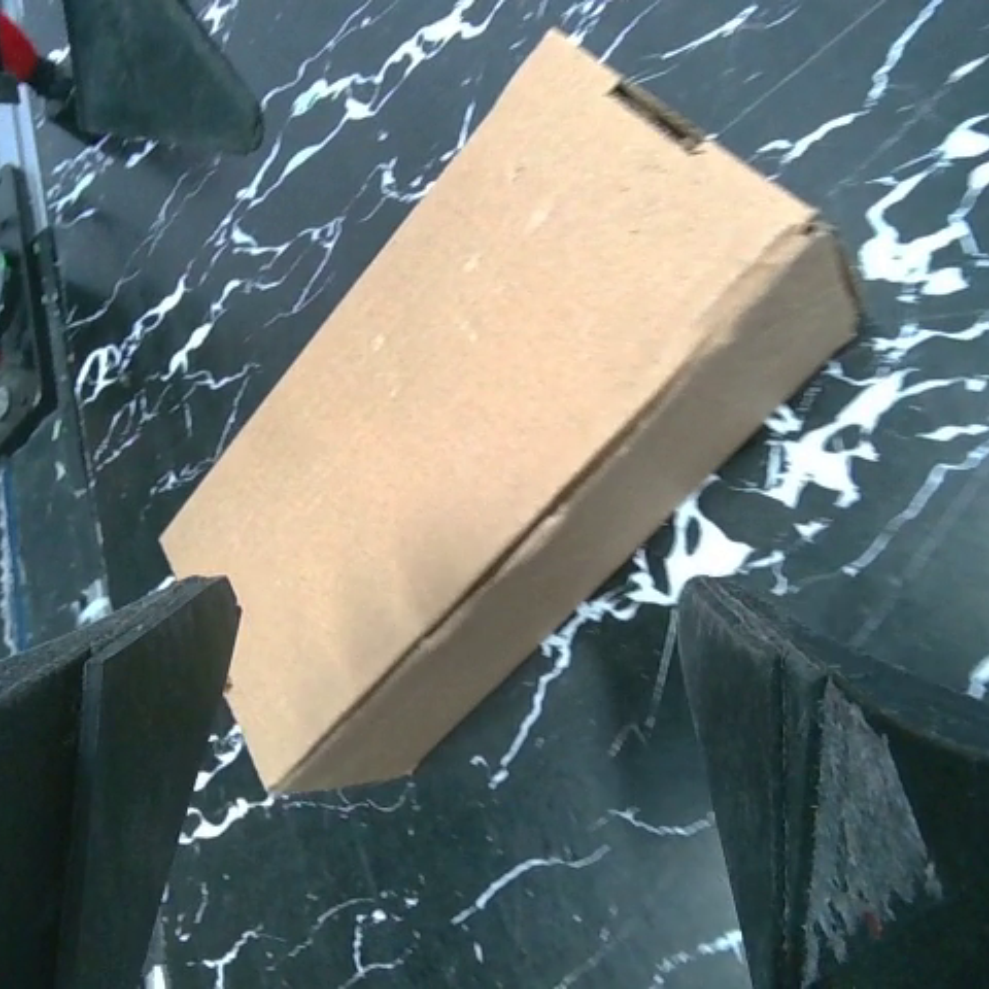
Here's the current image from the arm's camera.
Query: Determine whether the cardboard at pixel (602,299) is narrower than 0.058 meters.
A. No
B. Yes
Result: A.
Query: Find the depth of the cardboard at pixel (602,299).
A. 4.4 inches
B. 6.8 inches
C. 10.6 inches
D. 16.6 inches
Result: B.
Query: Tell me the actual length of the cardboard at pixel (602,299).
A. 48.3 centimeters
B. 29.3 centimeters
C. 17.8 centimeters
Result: C.
